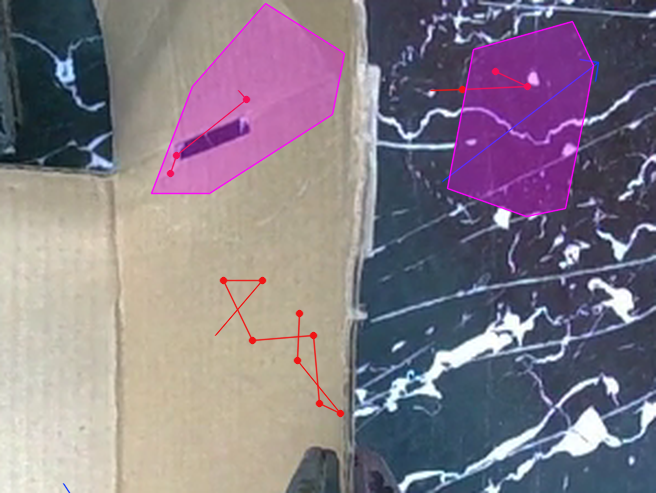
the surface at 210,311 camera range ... 19.7 cm
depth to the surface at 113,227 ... 23.7 cm
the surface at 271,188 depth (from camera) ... 18.0 cm
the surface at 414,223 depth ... 27.4 cm
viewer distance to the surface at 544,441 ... 28.4 cm
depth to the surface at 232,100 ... 19.1 cm
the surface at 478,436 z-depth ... 27.5 cm
